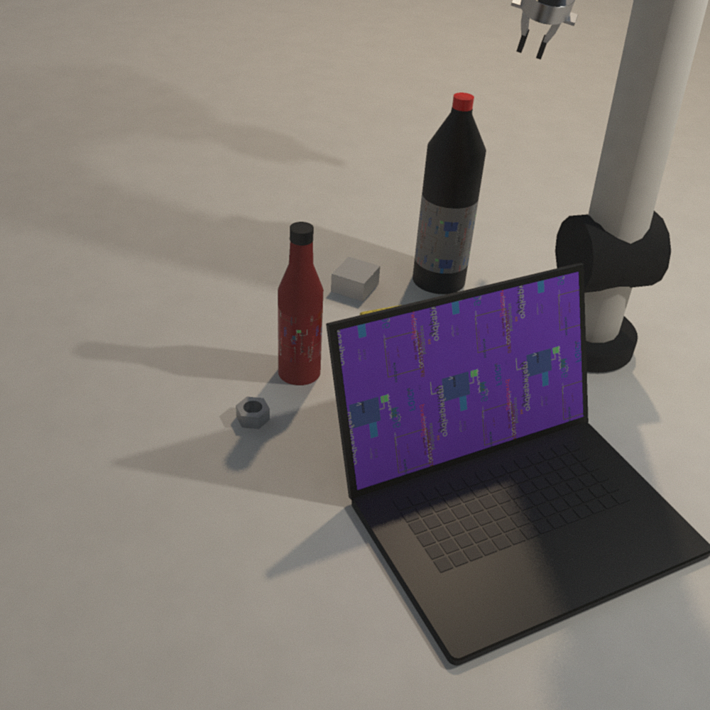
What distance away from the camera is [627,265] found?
111.9 centimetres

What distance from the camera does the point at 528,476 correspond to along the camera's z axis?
102.4 cm

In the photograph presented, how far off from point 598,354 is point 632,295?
0.239 metres

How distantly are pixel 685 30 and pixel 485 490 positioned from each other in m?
0.580

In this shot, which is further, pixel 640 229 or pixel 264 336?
pixel 264 336

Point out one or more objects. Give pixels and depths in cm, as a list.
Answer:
- block [355,278]: 131.5 cm

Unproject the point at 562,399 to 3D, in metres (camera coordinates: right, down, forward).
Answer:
(0.268, 0.057, 1.083)

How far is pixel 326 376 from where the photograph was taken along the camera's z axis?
1.175m

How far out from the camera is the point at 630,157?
105.0 centimetres

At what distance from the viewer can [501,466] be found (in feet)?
3.401

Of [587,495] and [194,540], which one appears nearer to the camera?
[194,540]

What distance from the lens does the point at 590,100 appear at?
6.792 ft

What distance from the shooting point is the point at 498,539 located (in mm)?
945

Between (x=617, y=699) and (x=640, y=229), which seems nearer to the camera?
(x=617, y=699)

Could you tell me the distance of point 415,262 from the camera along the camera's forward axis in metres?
1.356

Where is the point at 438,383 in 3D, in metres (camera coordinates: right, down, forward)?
(0.099, 0.033, 0.995)

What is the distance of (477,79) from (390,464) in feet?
4.757

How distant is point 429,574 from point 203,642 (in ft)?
0.806
